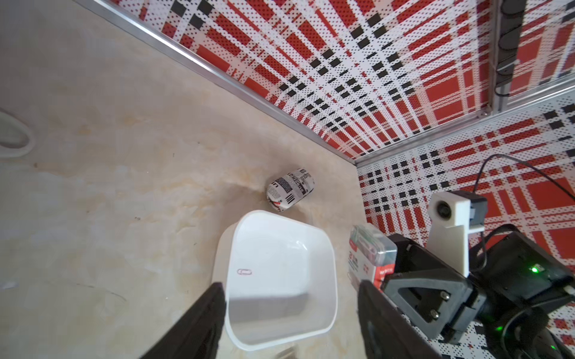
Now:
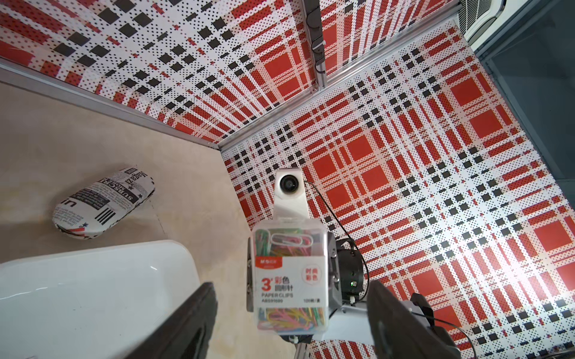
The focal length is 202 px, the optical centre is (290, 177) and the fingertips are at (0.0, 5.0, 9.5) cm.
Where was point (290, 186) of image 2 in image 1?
[446, 212]
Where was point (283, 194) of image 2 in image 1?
[438, 218]
